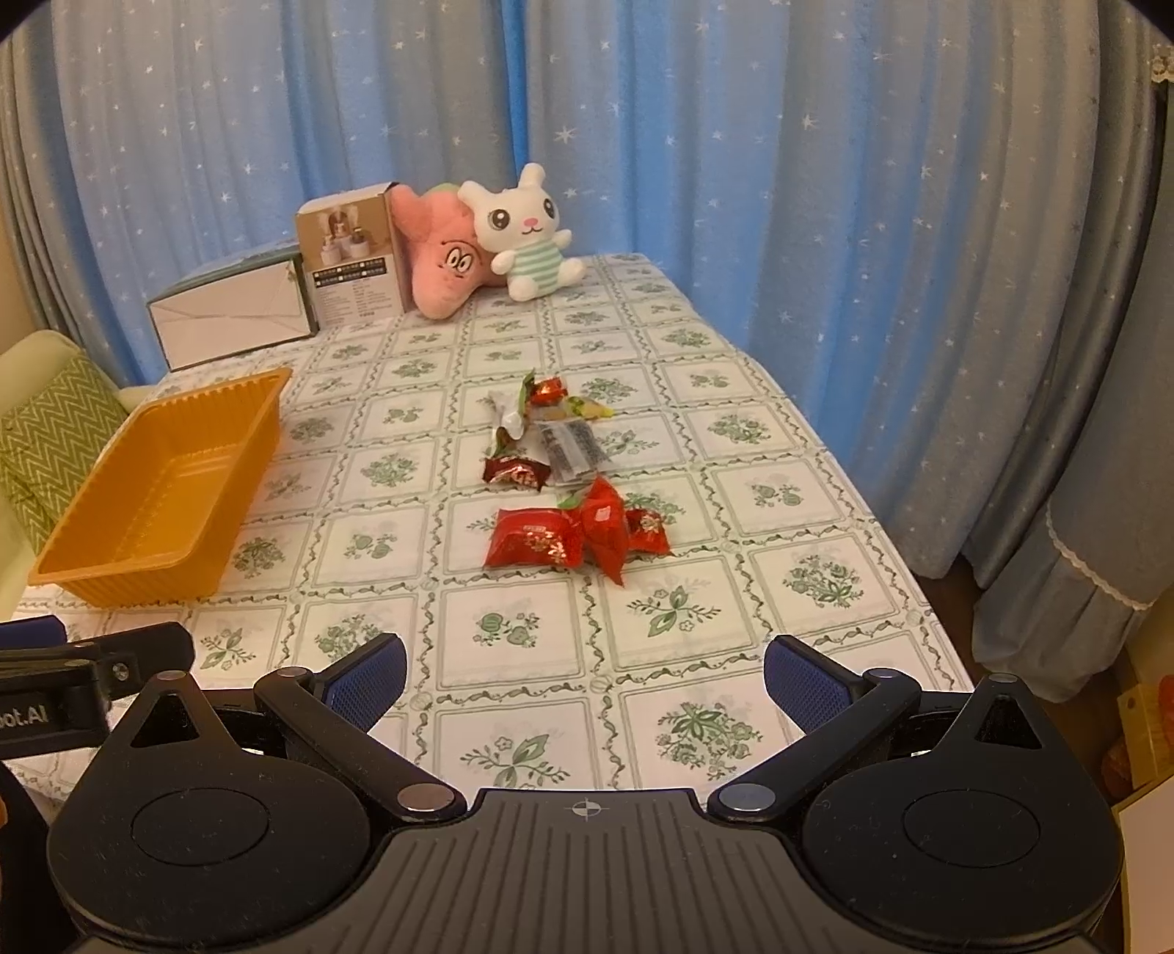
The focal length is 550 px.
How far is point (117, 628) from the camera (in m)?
0.322
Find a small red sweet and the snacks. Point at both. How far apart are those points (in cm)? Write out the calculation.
Small red sweet: pixel (650, 530), depth: about 36.0 cm
Snacks: pixel (603, 522), depth: about 34.0 cm
Offset across the image: about 3.2 cm
Depth offset = 36.0 - 34.0 = 2.0 cm
Total distance = sqrt(offset across the image^2 + depth offset^2) = sqrt(3.2^2 + 2.0^2) = 3.8 cm
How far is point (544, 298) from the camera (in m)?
0.718
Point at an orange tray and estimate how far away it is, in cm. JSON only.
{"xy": [162, 484], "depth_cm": 46.1}
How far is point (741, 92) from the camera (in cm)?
69.1
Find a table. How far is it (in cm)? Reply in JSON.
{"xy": [771, 588], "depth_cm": 33.6}
